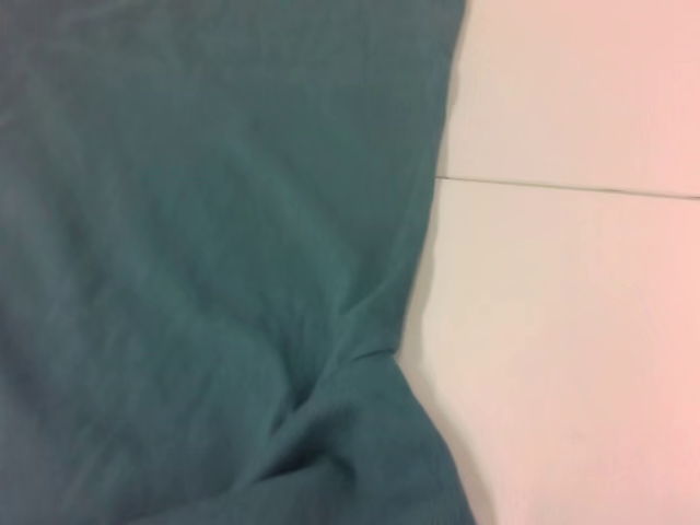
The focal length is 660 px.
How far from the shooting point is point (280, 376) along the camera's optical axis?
268 millimetres

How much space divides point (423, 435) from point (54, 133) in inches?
10.74

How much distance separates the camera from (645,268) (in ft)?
0.984

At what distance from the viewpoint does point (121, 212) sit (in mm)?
335

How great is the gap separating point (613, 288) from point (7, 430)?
0.842 ft

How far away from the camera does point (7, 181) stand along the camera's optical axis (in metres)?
0.354

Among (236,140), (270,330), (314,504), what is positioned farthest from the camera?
(236,140)

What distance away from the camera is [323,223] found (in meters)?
0.325

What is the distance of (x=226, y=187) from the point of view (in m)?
0.344

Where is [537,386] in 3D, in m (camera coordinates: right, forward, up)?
(0.072, 0.265, -0.049)

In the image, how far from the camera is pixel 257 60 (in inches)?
16.28

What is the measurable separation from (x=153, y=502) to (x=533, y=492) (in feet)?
0.444

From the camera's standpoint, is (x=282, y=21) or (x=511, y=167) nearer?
(x=511, y=167)

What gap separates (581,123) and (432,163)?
8.7 cm

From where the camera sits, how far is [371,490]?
0.779 feet

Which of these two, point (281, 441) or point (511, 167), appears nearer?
point (281, 441)

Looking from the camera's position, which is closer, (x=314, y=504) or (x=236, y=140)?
(x=314, y=504)

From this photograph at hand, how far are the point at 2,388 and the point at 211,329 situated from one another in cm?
8.5

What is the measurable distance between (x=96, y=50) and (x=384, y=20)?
0.186 meters

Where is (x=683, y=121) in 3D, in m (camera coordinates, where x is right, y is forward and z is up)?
(0.176, 0.361, 0.077)

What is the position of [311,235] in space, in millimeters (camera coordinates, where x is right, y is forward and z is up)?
(-22, 321, 14)

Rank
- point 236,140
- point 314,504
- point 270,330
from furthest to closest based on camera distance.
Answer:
point 236,140
point 270,330
point 314,504

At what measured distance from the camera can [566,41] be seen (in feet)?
1.355
